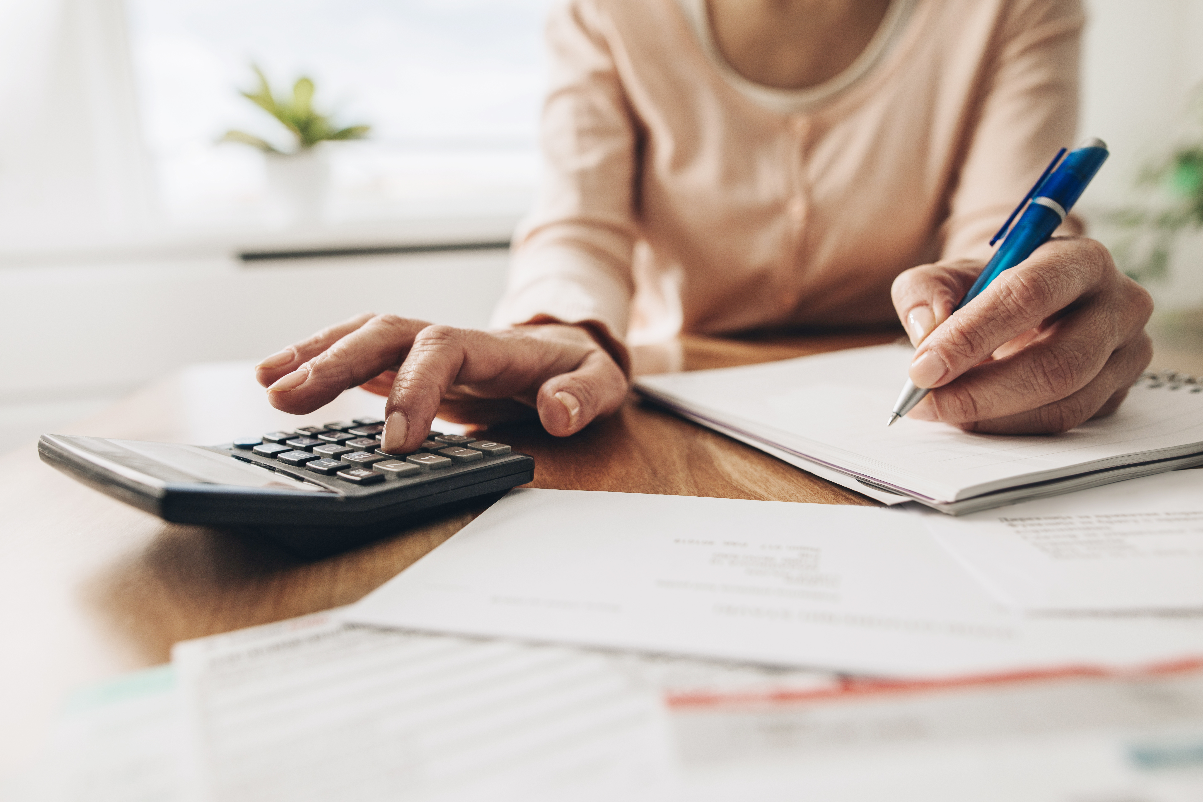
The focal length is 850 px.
Guess how far the pen clip is from the lens. Use centimetres. No need to be exact.
32 centimeters

How far away from the viewer does the white flower pot sit (centimetres)? No need to be exact.
96 centimeters

camera to the blue pen distance pls
Use centimetres. No need to be exact.
32 centimeters

